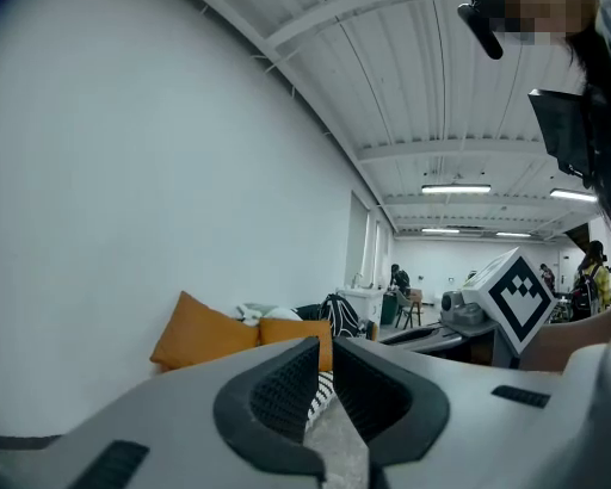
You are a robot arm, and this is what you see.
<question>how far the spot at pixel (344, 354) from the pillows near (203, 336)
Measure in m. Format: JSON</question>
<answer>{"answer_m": 0.97}</answer>
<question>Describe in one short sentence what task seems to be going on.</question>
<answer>A gripper is being held out in a large room, but no specific task is clear.</answer>
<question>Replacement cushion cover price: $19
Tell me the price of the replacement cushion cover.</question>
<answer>It costs $19.</answer>
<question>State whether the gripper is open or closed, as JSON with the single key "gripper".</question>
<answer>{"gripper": "open"}</answer>
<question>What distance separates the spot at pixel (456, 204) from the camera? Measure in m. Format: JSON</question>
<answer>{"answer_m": 3.17}</answer>
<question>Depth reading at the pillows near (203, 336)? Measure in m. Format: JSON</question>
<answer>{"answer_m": 0.80}</answer>
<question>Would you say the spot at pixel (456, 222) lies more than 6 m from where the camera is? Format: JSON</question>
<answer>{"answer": false}</answer>
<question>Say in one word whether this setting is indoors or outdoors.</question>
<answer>Indoors</answer>
